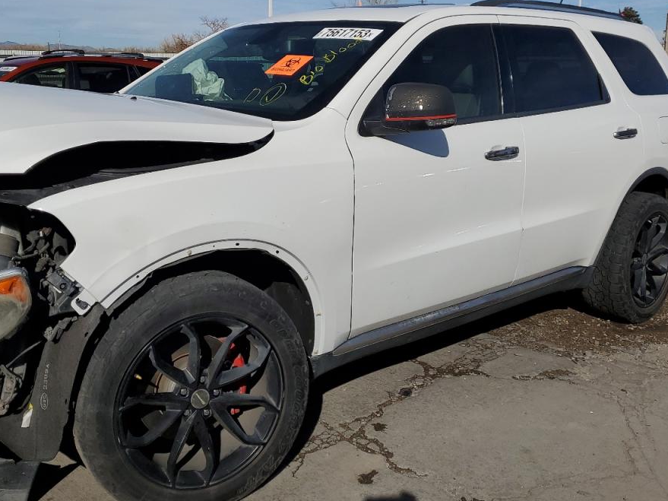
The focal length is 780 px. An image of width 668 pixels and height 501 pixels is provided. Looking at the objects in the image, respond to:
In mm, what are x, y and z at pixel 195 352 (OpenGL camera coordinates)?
(-488, -358, -2739)

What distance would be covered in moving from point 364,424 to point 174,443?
1.21 meters

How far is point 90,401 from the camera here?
254 centimetres

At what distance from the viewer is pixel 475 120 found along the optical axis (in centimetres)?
380

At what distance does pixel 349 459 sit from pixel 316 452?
148 millimetres

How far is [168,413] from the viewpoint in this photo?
275 cm

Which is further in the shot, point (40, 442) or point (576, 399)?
point (576, 399)

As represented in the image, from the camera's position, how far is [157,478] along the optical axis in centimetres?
275

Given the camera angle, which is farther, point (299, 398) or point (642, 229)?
point (642, 229)

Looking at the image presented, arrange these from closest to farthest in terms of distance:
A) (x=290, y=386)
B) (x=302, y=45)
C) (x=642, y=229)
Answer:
(x=290, y=386) → (x=302, y=45) → (x=642, y=229)

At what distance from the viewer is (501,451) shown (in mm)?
3529

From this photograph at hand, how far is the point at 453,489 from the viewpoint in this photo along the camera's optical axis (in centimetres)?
322

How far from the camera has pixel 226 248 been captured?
2.78m

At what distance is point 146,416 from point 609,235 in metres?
3.15

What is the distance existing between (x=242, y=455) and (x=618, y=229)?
9.47ft

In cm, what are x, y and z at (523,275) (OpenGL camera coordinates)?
(101, -13, -423)

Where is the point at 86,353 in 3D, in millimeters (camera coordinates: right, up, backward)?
(-833, -347, -2597)

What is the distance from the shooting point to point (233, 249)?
9.33 feet

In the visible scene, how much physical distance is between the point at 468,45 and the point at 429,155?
795 millimetres

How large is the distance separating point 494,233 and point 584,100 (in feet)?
3.88

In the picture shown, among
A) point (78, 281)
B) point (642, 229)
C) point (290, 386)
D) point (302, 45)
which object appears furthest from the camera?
point (642, 229)

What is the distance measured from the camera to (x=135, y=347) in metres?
2.57

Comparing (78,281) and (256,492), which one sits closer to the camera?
(78,281)
